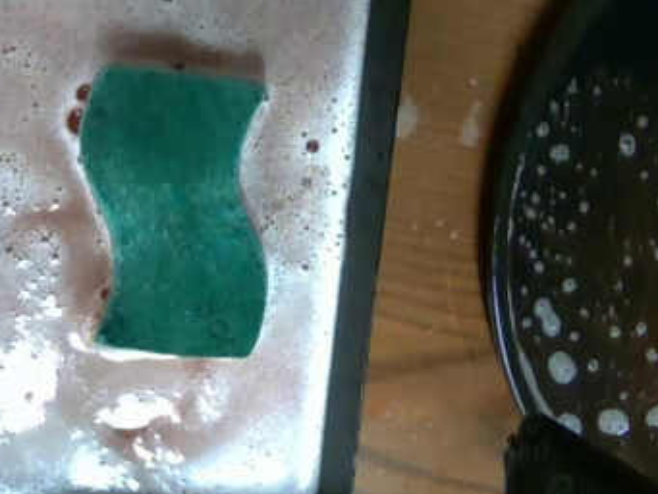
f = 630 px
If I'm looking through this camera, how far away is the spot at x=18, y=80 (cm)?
23.6 cm.
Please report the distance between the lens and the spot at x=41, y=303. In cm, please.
25.2 cm.
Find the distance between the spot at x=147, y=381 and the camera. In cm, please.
27.0 cm.
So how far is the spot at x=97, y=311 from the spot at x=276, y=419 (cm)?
9.5 cm.
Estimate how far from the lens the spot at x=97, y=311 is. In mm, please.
259 mm.
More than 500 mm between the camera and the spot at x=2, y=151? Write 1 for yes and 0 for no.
0
